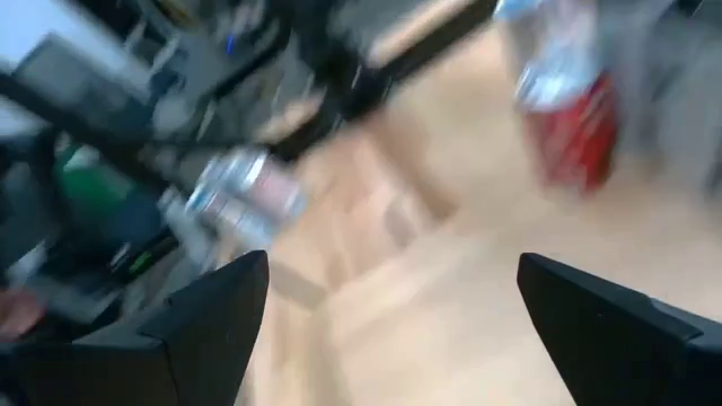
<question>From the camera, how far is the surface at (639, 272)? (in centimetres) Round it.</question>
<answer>Roughly 28 cm from the viewpoint.</answer>
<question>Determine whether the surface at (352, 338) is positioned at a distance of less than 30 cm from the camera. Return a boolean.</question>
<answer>false</answer>
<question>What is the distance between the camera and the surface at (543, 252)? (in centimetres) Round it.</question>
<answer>Roughly 33 cm.</answer>
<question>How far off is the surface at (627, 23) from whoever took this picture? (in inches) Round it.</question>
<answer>About 9 in from the camera.</answer>
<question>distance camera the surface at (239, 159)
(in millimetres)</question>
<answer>539 mm, roughly.</answer>
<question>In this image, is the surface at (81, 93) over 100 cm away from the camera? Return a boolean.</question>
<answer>true</answer>
